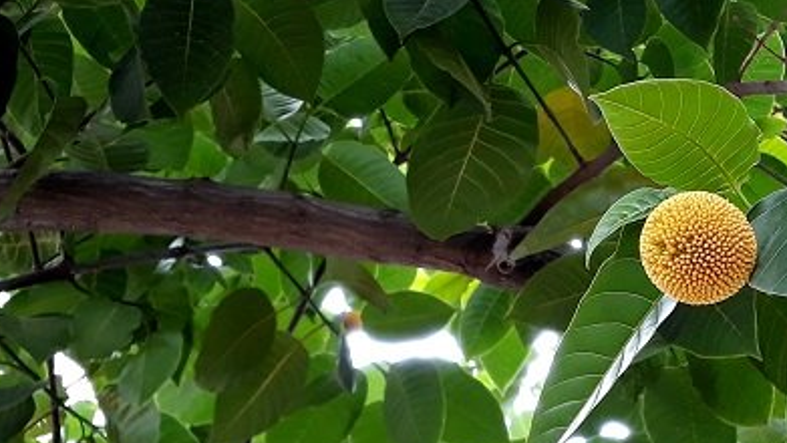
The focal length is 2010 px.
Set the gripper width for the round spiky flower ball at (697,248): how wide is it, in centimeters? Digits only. 4.9
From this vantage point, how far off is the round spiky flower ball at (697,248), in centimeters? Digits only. 87.5
